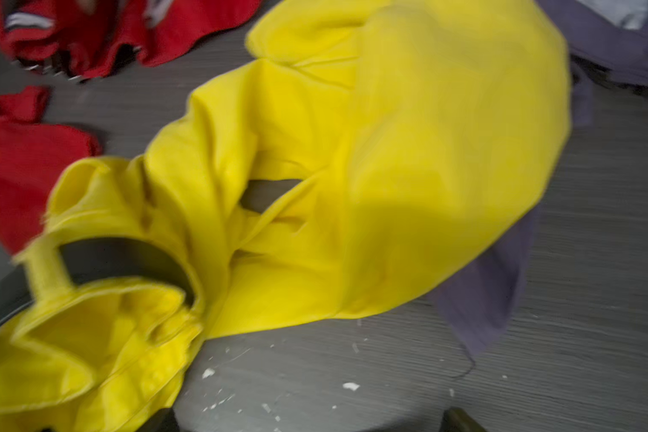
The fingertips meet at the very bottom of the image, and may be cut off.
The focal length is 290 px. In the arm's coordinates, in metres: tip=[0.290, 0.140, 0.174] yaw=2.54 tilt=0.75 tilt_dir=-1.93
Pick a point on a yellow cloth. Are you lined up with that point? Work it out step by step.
Yellow cloth: pixel (401, 103)
Spot straight below the gripper: (357, 369)
Error right in the picture ≈ 0.041 m
Error up in the picture ≈ 0.154 m
Picture right, in the arm's axes = (cos(yaw), sin(yaw)) = (cos(2.54), sin(2.54)) = (-0.824, 0.566)
Picture up, in the arm's axes = (-sin(yaw), cos(yaw)) = (-0.566, -0.824)
Move = error right × picture right + error up × picture up = 0.041 × (-0.824, 0.566) + 0.154 × (-0.566, -0.824) = (-0.121, -0.104) m
Target = tip + move = (0.290, 0.140) + (-0.121, -0.104) = (0.169, 0.036) m
Length of the move = √((-0.121)² + (-0.104)²) = 0.160 m
Lined up (within 0.02 m)? 0.160 ≥ 0.02, so no
